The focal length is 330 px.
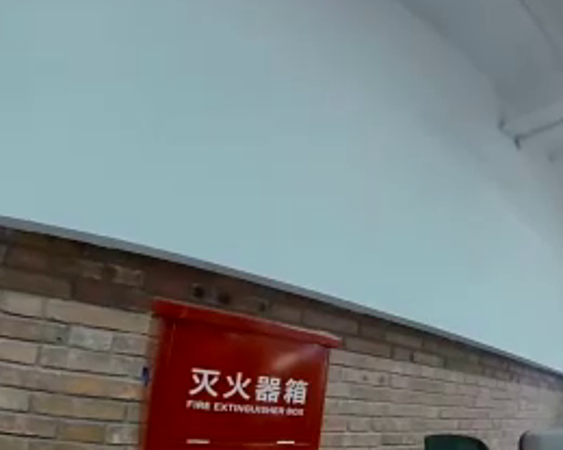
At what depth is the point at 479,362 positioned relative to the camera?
1388 mm

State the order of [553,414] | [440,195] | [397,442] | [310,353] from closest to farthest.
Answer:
[310,353], [397,442], [440,195], [553,414]

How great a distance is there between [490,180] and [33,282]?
194.6cm

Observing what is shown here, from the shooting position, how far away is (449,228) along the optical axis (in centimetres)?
130.9

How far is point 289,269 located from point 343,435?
61.3 cm

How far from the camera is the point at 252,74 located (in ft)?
3.460

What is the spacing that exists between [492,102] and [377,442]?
6.790 feet

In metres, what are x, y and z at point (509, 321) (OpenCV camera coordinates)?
(1.171, 0.412, 1.400)

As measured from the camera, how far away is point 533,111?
1.699 m

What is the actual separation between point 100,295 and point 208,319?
44.3cm

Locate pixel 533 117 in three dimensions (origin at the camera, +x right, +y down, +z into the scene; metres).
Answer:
(1.426, -0.745, 1.717)

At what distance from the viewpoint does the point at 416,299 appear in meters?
1.103

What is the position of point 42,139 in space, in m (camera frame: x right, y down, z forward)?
(-0.548, -0.236, 0.725)

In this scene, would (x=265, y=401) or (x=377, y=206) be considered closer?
(x=265, y=401)

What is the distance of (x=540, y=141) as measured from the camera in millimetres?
1870

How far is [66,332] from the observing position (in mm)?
713

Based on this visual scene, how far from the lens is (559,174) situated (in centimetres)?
232.7

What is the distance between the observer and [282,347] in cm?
54.5

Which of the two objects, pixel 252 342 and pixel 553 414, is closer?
pixel 252 342

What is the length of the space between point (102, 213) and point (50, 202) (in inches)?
4.71

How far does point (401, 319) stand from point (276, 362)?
68.6cm

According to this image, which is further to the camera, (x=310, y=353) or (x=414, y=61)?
(x=414, y=61)

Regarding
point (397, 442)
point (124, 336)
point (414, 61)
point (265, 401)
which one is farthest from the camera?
point (414, 61)
